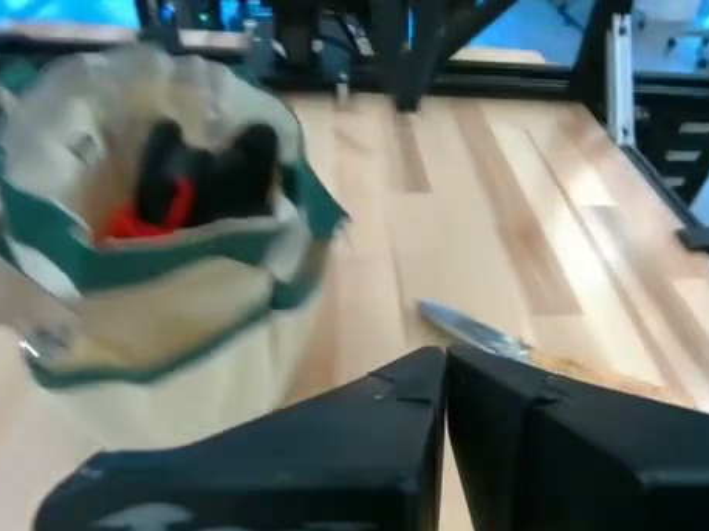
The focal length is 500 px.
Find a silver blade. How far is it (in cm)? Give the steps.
Location: (449, 319)
Edges: (418, 307), (526, 356)
Size in the image = √((526 - 418)² + (356 - 307)²) = 119 px
Physical size ≈ 7.9 cm
Depth = focal length · physical size / size in the image = 500 · 7.9 / 119 = 33.2 cm
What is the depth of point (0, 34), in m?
0.59
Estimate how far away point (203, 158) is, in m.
0.23
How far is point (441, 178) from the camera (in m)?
0.48
